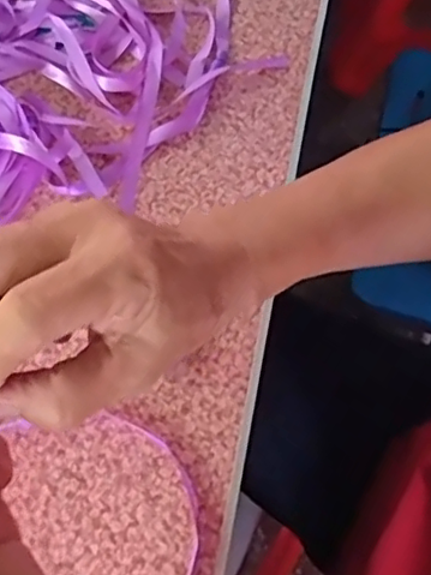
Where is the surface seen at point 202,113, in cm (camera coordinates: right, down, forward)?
(-0.9, -11.9, 45.3)

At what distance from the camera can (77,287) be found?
0.237m

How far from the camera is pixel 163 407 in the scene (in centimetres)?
39.9

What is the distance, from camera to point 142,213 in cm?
43.4

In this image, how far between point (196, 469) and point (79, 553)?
0.230 feet

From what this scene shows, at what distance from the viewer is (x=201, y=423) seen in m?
0.398

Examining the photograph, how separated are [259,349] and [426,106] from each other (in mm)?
592

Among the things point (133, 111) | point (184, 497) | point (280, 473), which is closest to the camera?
point (184, 497)

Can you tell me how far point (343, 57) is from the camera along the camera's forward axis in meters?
1.215

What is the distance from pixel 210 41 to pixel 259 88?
52 millimetres

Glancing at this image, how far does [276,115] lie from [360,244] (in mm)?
135

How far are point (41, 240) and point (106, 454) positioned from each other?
17.7 centimetres

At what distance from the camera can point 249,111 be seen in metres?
0.456

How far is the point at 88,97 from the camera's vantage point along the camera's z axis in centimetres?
44.8

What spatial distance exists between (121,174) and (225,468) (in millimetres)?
184

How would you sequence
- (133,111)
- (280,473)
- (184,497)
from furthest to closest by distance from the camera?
1. (280,473)
2. (133,111)
3. (184,497)

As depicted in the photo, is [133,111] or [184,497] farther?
[133,111]

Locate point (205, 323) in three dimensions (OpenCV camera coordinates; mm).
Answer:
(-4, 13, 292)

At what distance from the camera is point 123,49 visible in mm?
464

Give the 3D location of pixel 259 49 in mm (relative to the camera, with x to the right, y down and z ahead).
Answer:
(33, -171, 471)

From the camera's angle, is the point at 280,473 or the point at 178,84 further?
the point at 280,473

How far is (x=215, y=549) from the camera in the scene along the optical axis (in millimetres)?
383
